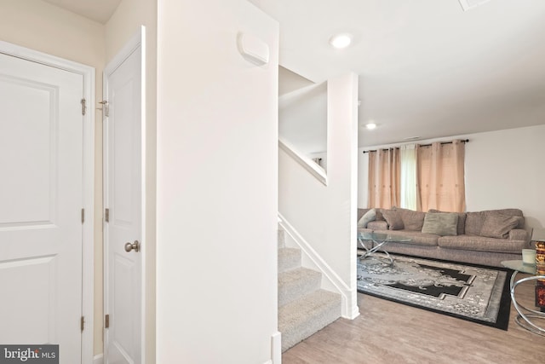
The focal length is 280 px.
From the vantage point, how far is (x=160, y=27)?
52.7 inches

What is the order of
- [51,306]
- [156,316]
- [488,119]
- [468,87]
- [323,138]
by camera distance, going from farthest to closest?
[323,138]
[488,119]
[468,87]
[51,306]
[156,316]

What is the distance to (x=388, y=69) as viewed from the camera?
2617mm

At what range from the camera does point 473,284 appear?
11.7 ft

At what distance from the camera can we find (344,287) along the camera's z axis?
266 cm

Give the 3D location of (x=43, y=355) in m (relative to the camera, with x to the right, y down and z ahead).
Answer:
(-1.38, 1.04, 1.67)

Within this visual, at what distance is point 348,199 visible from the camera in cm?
266

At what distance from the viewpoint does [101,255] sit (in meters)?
1.91

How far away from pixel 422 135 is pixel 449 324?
4.15 metres

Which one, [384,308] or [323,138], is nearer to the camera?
[384,308]

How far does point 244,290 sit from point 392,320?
170 cm

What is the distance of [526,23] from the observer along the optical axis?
74.9 inches

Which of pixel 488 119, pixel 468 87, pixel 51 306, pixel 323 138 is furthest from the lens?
pixel 323 138

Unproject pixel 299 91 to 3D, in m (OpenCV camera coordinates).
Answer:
(0.31, -1.06, 3.25)

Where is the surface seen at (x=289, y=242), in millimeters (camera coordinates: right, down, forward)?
(187, 681, 3125)

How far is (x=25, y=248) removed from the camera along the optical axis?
1.63 m

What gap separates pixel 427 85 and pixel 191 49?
8.77 feet

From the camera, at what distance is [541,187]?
4.89 meters

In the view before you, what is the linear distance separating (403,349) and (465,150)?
16.6ft

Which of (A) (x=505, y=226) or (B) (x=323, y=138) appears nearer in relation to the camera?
(A) (x=505, y=226)

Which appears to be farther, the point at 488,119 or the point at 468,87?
the point at 488,119

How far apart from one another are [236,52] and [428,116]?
12.2 ft

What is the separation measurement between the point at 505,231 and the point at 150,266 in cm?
543
